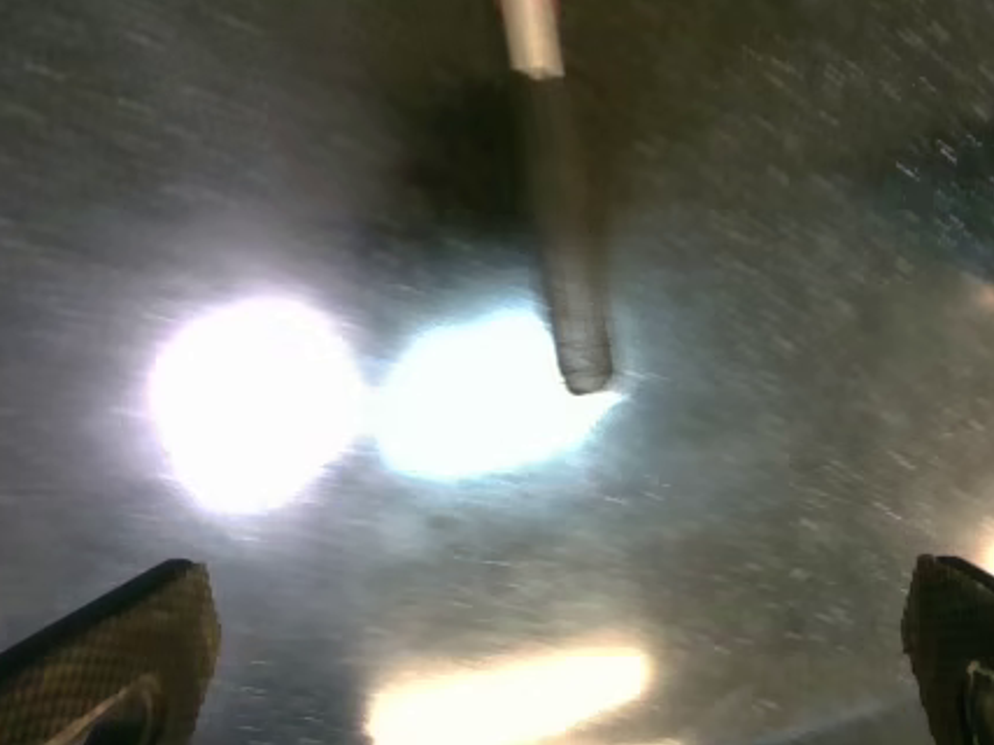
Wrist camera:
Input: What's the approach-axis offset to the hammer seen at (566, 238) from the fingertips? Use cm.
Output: 11.0 cm
